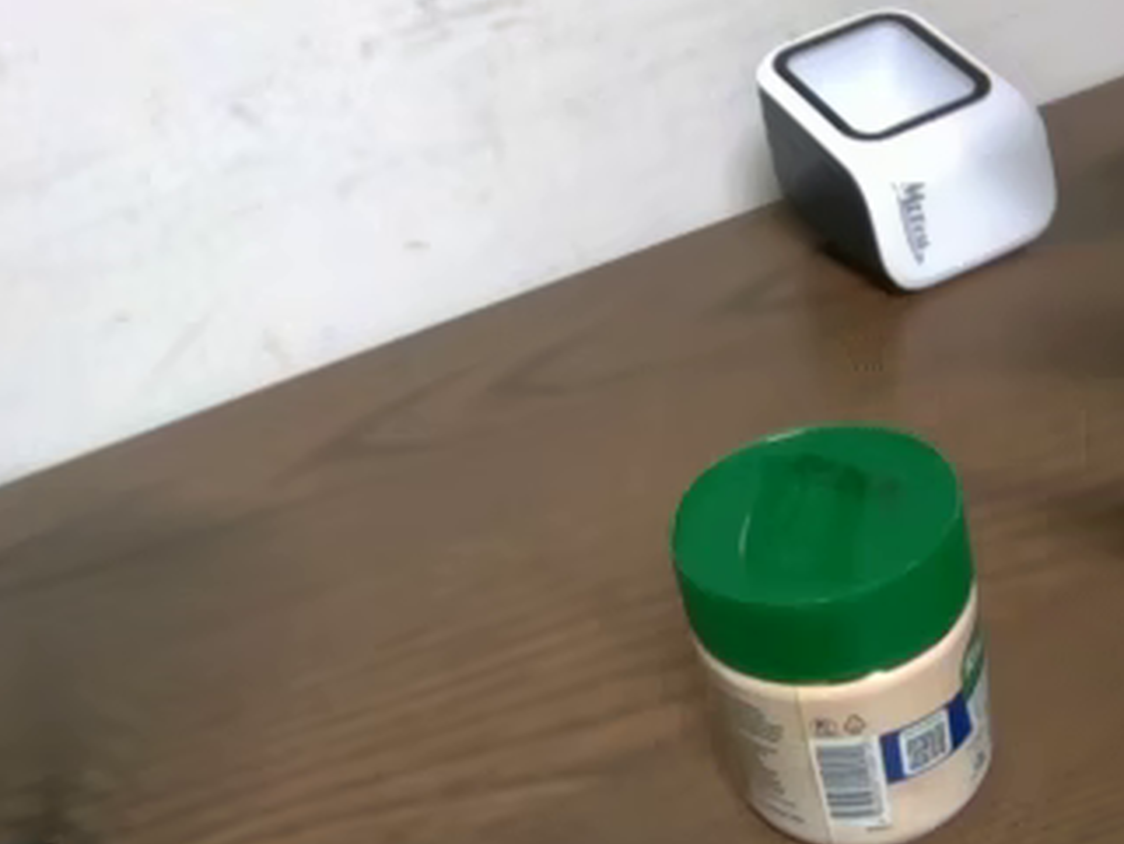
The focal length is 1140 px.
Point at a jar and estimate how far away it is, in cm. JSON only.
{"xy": [821, 544], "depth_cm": 24.7}
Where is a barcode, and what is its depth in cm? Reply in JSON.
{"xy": [852, 782], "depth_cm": 26.1}
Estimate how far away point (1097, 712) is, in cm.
29.3
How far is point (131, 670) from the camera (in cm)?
42.8
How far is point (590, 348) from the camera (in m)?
0.540
